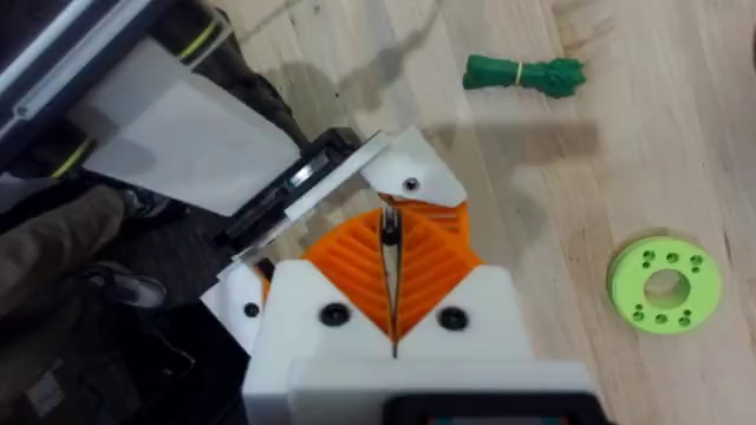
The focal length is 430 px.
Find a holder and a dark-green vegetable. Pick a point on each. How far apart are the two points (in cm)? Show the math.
Holder: pixel (703, 287), depth ≈ 37.9 cm
Dark-green vegetable: pixel (527, 74), depth ≈ 37.4 cm
Gap in the image plane ≈ 24.3 cm
Depth gap = 37.9 - 37.4 = 0.5 cm
Distance = √(gap in the image plane² + depth gap²) = √(24.3² + 0.5²) = 24.3 cm
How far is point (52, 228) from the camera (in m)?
1.023
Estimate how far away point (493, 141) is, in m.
0.407
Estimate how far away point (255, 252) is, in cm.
28.3
